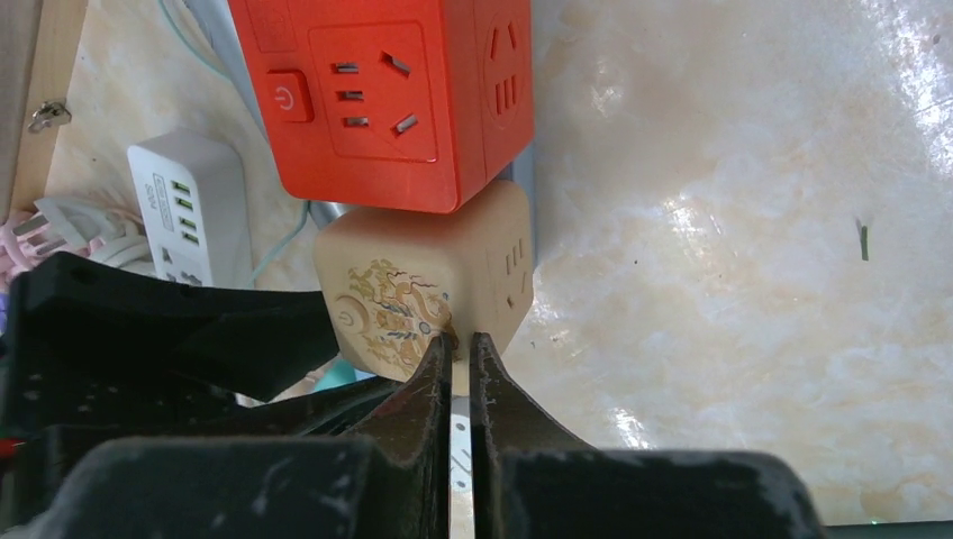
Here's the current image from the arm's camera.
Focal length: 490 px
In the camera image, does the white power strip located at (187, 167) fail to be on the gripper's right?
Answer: yes
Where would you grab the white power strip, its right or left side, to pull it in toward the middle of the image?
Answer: right
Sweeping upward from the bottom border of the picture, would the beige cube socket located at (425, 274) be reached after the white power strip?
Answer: no
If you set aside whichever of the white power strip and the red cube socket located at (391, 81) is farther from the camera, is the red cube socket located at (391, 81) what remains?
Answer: yes
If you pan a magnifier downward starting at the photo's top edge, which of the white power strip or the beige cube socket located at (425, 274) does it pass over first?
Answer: the white power strip
